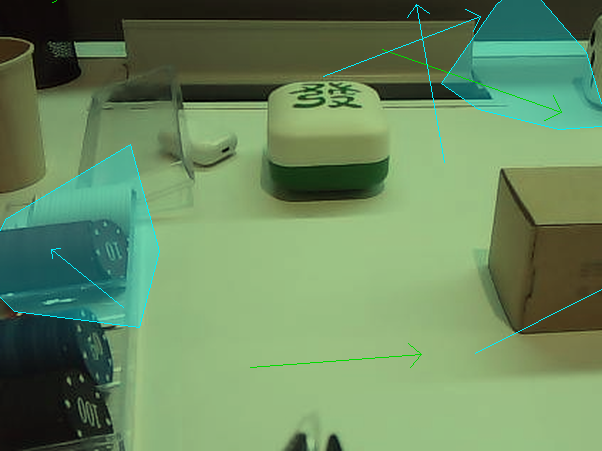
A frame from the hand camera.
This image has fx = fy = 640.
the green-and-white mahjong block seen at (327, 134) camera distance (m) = 0.434
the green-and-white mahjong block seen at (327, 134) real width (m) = 0.084
